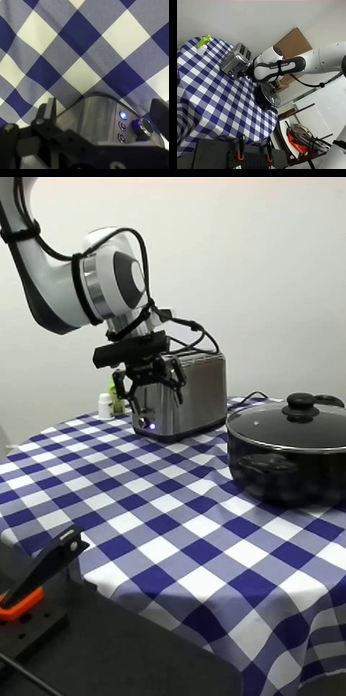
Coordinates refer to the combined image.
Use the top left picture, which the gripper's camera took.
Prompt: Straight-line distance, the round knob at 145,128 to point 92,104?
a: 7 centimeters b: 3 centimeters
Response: a

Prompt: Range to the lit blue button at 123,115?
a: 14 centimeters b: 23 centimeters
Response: b

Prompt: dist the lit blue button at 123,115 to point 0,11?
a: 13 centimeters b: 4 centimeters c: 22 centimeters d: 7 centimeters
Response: c

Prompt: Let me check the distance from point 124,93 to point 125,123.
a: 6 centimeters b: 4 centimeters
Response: a

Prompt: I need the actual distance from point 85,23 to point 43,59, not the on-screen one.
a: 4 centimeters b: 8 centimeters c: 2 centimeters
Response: b

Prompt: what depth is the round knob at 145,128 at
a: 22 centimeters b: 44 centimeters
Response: a

